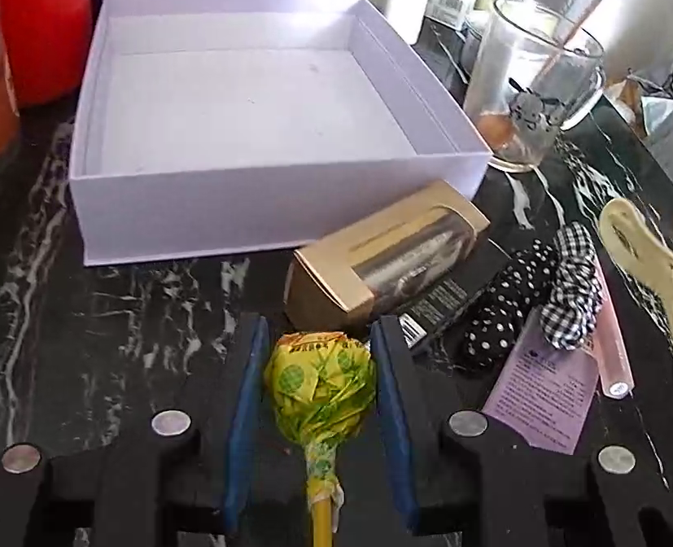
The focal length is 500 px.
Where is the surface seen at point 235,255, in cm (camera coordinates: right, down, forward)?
(-5.3, -0.9, 26.0)

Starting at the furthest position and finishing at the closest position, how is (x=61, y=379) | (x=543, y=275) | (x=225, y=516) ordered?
(x=543, y=275) > (x=61, y=379) > (x=225, y=516)

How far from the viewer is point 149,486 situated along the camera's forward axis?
0.068 m

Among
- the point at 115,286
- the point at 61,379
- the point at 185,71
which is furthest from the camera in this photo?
the point at 185,71

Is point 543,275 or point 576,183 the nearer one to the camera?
point 543,275

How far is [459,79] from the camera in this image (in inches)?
17.15

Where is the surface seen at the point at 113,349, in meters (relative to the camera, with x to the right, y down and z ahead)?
(-0.101, 0.038, 0.212)

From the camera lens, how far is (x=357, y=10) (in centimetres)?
38.8

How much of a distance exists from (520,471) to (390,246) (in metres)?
0.158

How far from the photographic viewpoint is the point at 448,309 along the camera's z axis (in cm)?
23.0

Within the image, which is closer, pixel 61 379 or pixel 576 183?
pixel 61 379

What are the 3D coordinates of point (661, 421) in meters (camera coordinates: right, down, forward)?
(0.186, 0.092, 0.237)

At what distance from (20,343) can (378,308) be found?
16.7 centimetres

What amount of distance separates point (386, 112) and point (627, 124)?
0.961 feet

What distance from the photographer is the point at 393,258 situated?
0.723 ft

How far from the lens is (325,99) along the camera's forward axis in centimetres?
36.1

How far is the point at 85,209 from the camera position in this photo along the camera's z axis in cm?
20.8

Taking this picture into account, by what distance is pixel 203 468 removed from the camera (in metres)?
0.077

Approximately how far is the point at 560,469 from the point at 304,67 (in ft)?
1.226

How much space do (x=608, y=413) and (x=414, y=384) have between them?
7.88 inches

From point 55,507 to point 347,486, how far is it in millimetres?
147

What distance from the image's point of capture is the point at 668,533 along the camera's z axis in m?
0.055

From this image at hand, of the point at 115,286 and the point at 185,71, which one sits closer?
the point at 115,286
